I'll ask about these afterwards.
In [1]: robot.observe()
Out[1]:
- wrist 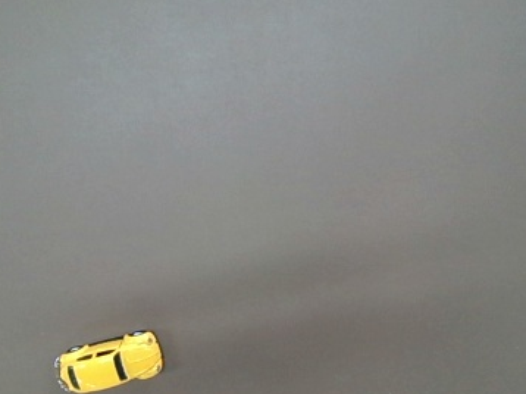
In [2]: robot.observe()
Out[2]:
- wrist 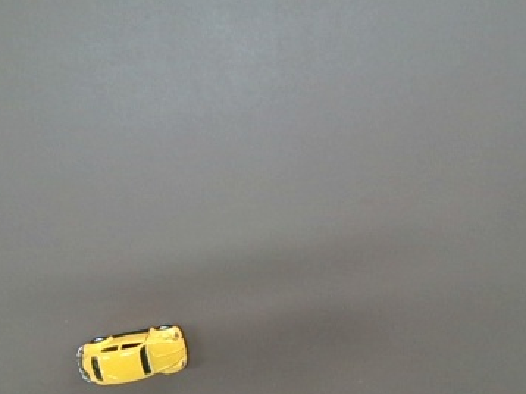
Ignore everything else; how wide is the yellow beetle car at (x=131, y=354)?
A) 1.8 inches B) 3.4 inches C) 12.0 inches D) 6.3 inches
A)
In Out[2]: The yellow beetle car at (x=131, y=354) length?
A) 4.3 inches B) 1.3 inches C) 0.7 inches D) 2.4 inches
A)
